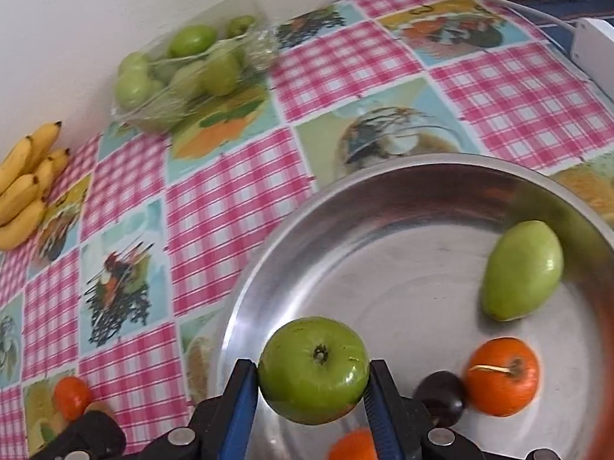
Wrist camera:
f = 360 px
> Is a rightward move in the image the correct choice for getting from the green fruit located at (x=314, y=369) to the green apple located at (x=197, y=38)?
No
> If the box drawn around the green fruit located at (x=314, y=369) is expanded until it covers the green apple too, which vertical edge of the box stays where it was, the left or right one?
Right
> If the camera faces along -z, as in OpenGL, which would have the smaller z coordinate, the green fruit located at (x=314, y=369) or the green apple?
The green apple
